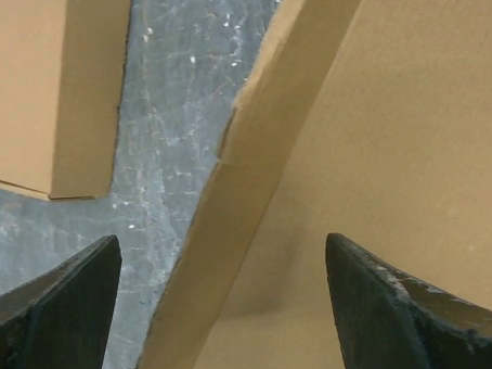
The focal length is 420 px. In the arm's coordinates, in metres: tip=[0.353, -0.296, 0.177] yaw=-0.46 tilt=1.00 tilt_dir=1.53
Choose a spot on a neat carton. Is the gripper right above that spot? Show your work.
Neat carton: pixel (35, 2)
Spot straight below the gripper: (344, 218)
Error right in the image ≈ -0.220 m
Error up in the image ≈ 0.167 m
Image right, in the arm's axes = (cos(yaw), sin(yaw)) = (cos(-0.46), sin(-0.46)) = (0.896, -0.444)
Image up, in the arm's axes = (-sin(yaw), cos(yaw)) = (0.444, 0.896)
Move = error right · image right + error up · image up = -0.220 · (0.896, -0.444) + 0.167 · (0.444, 0.896) = (-0.123, 0.247) m
Goal = tip + move = (0.353, -0.296) + (-0.123, 0.247) = (0.230, -0.049) m
Length of the move = √((-0.123)² + 0.247²) = 0.276 m
Lined up (within 0.02 m)? 0.276 ≥ 0.02, so no
